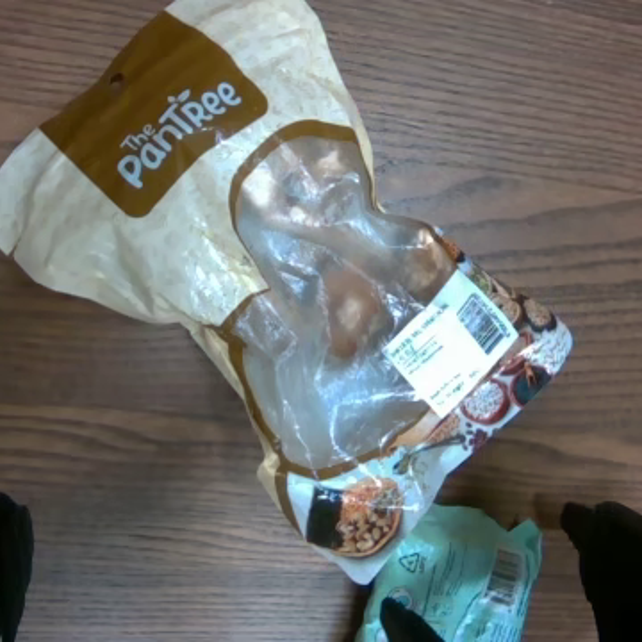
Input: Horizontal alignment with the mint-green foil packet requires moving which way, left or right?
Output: That's right.
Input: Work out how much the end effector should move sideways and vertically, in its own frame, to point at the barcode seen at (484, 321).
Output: The gripper should go 2.9 inches right and 1.2 inches down.
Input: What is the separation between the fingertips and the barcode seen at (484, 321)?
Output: roughly 6.4 inches
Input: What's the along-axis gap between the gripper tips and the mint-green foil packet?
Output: 4.4 inches forward.
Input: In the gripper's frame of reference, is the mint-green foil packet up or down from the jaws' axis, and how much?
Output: Estimate: 5.5 inches down.
